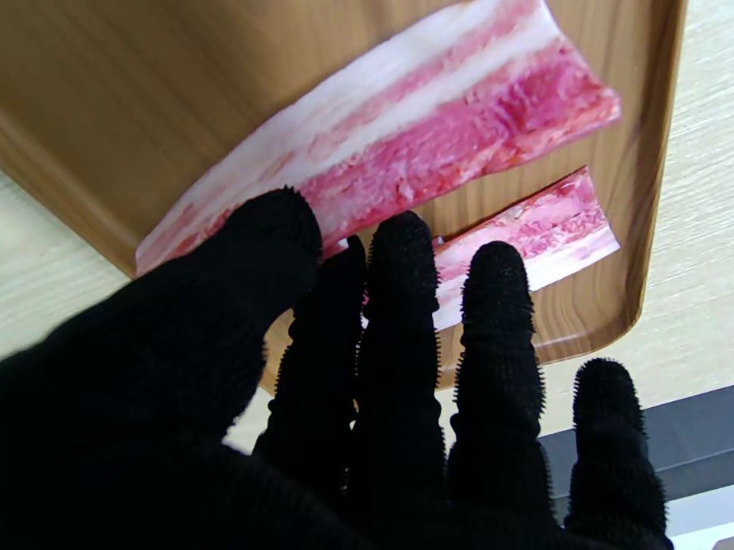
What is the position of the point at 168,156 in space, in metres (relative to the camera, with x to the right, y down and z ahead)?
(-0.072, -0.043, 0.150)

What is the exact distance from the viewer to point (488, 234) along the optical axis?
187 millimetres

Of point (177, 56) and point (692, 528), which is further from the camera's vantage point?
point (692, 528)

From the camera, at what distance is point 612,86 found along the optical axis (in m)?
0.148

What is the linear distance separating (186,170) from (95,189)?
3.7 centimetres

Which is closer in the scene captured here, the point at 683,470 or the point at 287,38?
the point at 287,38

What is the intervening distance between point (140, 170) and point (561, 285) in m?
0.205

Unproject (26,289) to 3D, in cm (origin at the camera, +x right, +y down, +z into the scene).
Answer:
(-16.1, 0.7, 19.2)

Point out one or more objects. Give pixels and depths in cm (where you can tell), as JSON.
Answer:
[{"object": "tray floor", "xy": [90, 92], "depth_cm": 13.2}, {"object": "bigger slice", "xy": [394, 145]}]

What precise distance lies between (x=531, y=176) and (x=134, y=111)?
0.149 m

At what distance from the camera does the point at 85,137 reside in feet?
0.467

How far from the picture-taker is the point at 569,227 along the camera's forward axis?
190 mm

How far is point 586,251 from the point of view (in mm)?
203

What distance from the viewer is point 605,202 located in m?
0.184

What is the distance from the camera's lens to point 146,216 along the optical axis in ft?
0.550

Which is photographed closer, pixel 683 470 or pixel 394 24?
pixel 394 24

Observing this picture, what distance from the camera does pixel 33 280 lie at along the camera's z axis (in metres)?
0.189

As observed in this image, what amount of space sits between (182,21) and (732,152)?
0.215 metres
